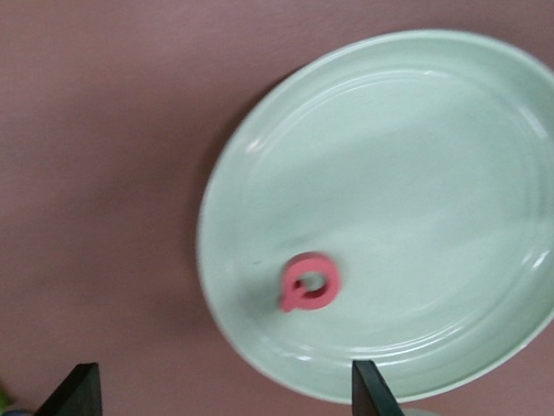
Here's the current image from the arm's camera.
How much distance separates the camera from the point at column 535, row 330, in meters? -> 0.236m
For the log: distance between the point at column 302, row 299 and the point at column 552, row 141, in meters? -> 0.146m
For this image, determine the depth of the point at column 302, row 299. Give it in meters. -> 0.235m
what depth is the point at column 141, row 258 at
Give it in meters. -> 0.227m
